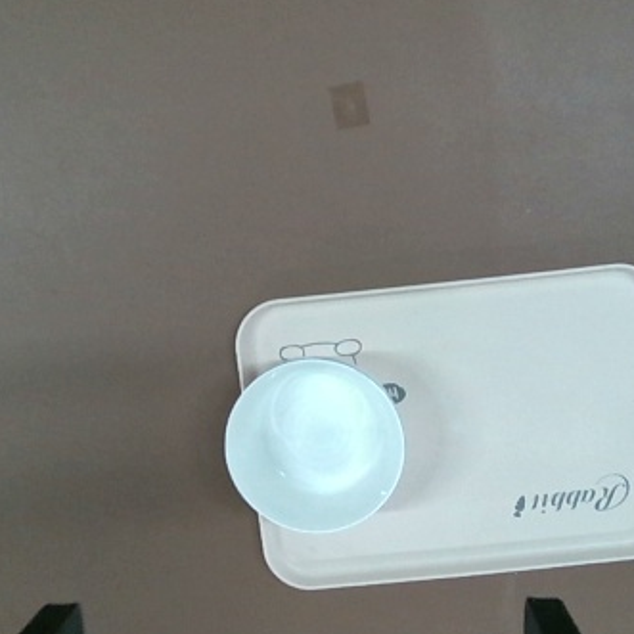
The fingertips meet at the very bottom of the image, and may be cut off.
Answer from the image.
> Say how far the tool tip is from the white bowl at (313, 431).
Approx. 0.365 meters.
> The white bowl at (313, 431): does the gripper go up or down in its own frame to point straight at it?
Down.
